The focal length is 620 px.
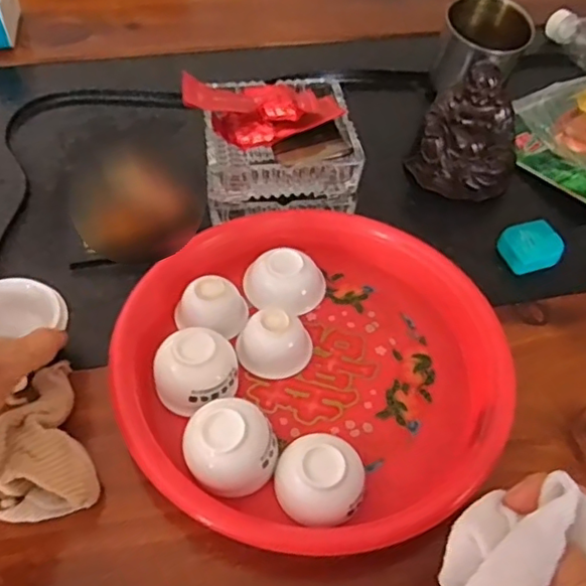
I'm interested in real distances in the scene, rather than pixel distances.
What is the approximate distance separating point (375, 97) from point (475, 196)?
0.607 feet

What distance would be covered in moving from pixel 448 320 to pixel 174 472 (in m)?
0.22

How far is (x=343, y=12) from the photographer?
2.476ft

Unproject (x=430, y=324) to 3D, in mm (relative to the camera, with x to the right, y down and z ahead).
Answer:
(101, 23, 452)

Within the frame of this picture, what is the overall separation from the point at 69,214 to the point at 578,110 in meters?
0.50

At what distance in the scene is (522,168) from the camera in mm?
578

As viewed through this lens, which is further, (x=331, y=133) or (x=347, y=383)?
(x=331, y=133)

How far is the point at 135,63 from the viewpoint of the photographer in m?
0.66

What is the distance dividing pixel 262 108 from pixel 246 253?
4.88 inches

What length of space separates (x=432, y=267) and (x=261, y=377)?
0.15m

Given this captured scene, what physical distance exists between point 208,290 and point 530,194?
1.065 ft

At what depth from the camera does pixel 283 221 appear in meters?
0.48

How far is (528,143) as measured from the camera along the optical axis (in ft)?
2.00

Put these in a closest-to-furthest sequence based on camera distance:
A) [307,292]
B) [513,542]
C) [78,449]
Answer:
[513,542] < [78,449] < [307,292]

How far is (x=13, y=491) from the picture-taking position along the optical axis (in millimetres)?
342

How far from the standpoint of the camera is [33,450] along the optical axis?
0.34m

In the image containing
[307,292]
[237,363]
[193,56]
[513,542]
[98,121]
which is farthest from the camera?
[193,56]

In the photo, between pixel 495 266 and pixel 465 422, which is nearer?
pixel 465 422

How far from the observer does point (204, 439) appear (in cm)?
35.0

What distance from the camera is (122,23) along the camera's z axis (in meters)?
0.70

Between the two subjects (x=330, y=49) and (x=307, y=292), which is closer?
(x=307, y=292)

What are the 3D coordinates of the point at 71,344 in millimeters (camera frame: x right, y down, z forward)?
(-161, 38, 451)

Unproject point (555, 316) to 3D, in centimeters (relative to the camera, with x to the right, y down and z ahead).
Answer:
(19.6, 1.8, 46.1)
